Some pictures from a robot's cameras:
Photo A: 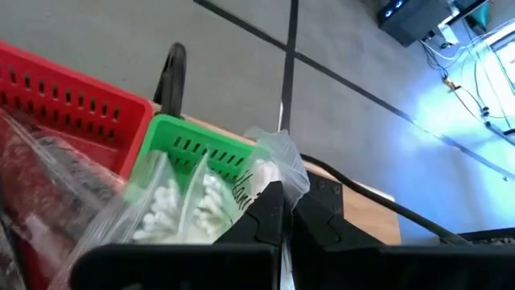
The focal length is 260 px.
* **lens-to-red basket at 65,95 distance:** 0.5 feet
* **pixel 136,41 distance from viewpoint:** 4.1 feet
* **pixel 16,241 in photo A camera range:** 0.4 feet
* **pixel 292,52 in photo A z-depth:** 6.0 feet
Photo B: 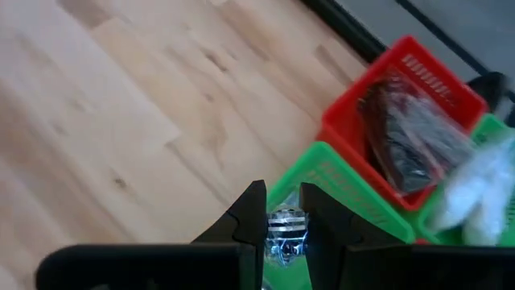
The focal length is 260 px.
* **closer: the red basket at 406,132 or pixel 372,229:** pixel 372,229
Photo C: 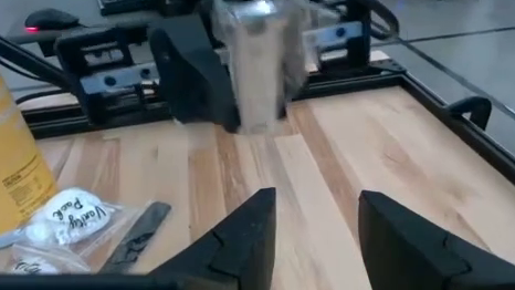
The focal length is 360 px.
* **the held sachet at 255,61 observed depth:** 0.4 feet
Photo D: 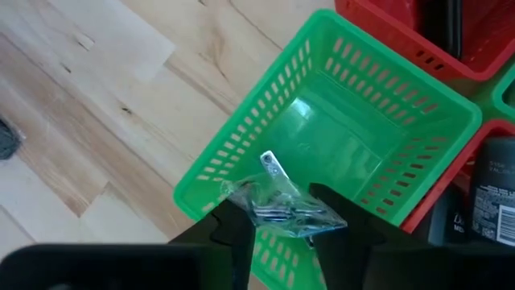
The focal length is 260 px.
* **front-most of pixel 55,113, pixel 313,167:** pixel 313,167
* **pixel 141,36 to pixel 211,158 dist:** 0.5 feet
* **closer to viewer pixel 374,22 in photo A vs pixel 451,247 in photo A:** pixel 451,247 in photo A
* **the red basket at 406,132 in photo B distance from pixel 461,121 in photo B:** 0.3 feet
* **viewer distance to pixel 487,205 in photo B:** 0.7 feet
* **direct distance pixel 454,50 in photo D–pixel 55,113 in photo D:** 1.1 feet
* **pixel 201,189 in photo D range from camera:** 0.6 feet
